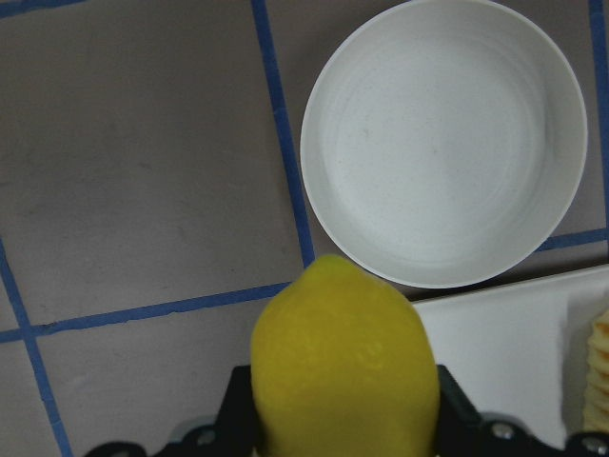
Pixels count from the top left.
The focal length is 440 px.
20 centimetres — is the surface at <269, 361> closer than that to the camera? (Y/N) Y
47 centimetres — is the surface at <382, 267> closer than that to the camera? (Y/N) Y
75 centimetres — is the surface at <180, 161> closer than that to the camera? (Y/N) Y
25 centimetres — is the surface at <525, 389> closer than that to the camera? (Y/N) N
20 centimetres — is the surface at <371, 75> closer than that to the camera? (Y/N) N
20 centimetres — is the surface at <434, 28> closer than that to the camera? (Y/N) N
